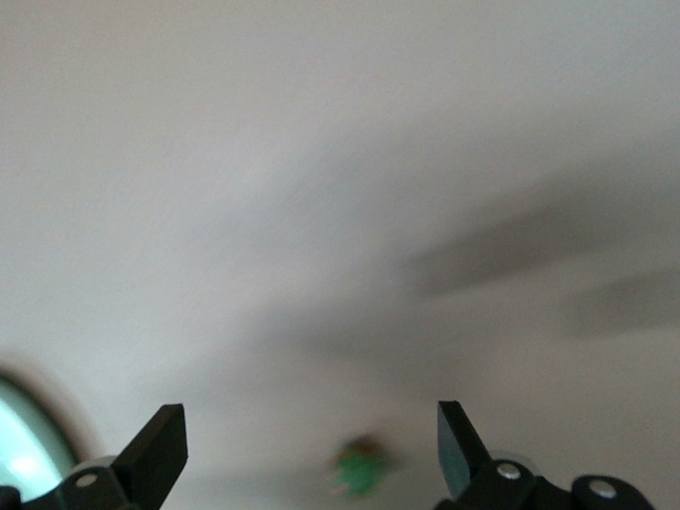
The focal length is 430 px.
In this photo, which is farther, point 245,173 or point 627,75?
point 245,173

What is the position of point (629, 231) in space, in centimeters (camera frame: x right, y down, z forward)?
(11.1, -0.9, 16.2)

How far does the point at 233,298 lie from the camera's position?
0.27 metres

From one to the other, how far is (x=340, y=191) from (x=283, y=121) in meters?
0.04

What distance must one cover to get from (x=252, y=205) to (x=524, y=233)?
0.14 metres

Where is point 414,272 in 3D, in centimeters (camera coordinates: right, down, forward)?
(3.6, 0.8, 20.7)

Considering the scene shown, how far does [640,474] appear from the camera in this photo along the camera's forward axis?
19.6 centimetres

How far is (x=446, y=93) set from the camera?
0.17m

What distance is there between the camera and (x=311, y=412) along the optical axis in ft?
0.90

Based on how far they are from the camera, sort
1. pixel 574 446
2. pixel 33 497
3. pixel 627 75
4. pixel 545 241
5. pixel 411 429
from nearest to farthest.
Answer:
pixel 627 75
pixel 545 241
pixel 574 446
pixel 411 429
pixel 33 497

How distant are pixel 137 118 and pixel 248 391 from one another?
187 mm

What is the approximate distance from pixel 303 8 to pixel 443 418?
0.562 ft

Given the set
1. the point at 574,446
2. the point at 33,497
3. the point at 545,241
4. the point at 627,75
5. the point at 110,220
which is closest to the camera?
the point at 627,75

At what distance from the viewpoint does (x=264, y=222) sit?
233 millimetres

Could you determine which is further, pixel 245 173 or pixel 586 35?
pixel 245 173

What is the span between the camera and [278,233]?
232mm

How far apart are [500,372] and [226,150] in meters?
0.18

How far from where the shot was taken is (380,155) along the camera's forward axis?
19.2 centimetres

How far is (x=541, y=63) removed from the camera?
153 mm

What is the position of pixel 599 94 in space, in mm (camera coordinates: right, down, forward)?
(92, -57, 150)

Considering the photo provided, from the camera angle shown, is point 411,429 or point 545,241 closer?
point 545,241

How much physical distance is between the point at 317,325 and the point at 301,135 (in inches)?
4.17

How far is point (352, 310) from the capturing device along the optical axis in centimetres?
23.1
